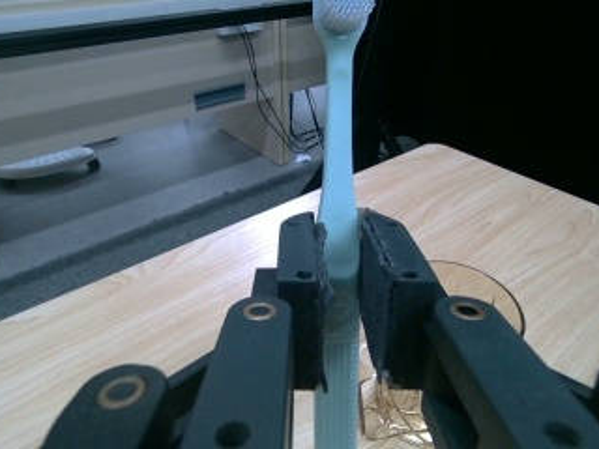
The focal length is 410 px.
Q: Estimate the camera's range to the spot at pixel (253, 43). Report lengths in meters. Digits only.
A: 1.485
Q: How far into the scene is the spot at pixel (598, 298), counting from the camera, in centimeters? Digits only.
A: 37.2
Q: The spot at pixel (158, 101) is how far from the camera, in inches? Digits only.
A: 54.2
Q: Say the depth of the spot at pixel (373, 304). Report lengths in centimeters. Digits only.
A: 8.9
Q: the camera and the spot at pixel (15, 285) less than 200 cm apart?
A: yes
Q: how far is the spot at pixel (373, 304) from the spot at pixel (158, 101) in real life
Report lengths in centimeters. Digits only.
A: 144.8
